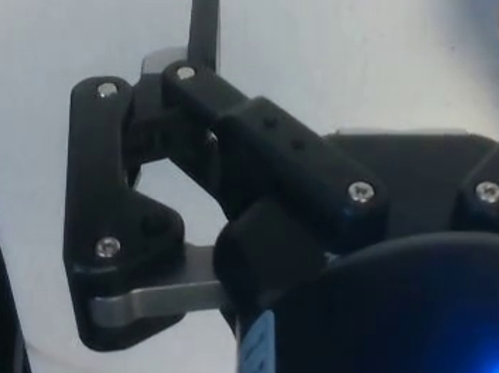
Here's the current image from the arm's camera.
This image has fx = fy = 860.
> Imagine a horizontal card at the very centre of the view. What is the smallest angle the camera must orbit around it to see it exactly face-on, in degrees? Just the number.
41
